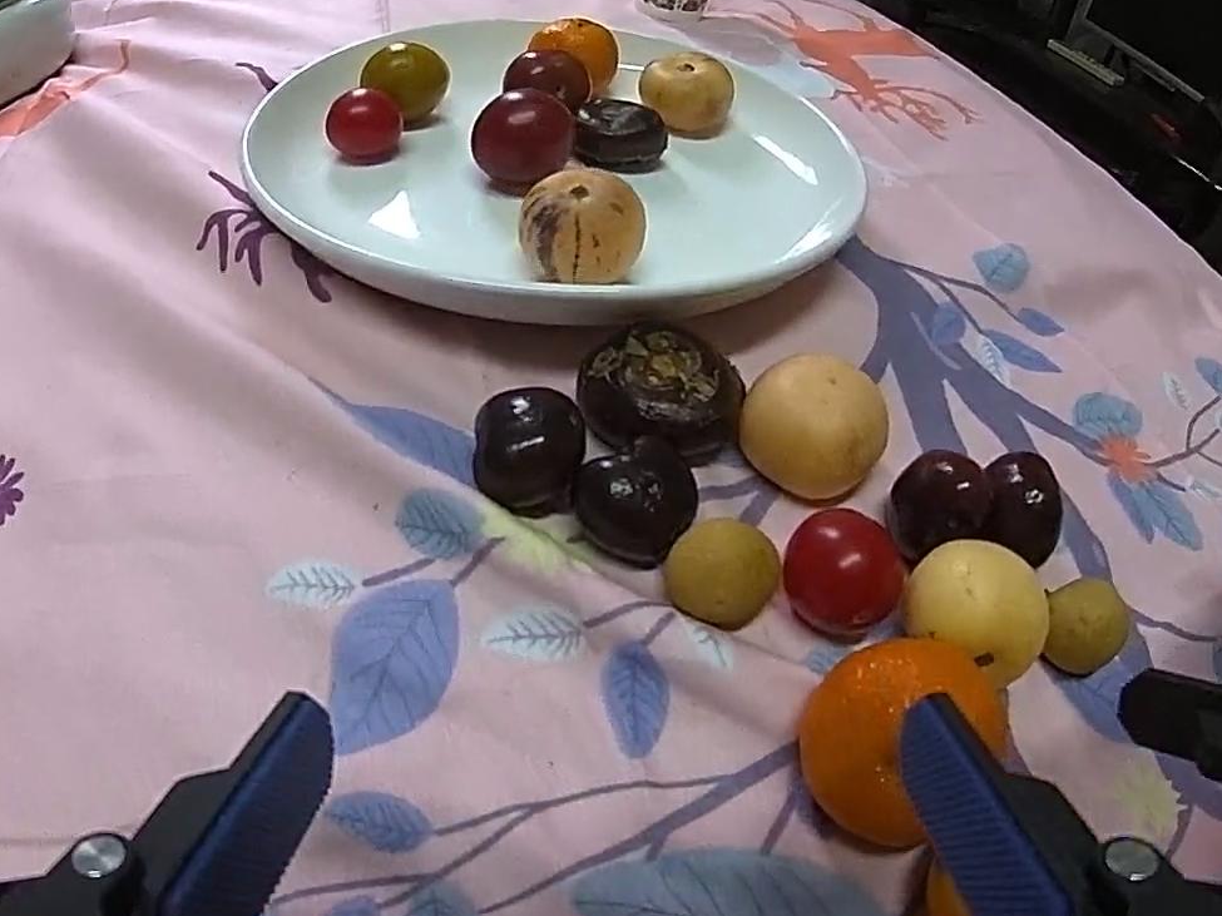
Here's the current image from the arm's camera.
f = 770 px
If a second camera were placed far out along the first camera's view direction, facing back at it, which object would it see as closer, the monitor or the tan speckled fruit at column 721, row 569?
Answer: the monitor
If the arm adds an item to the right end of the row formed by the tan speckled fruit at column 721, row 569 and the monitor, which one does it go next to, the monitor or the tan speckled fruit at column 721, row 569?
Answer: the monitor
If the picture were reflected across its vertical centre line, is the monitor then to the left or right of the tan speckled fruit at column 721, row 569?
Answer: left
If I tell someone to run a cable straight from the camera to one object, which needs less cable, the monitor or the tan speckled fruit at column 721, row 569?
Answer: the tan speckled fruit
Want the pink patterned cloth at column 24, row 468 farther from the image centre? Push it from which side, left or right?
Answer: right
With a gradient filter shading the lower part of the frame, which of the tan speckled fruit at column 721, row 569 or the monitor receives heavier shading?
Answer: the tan speckled fruit
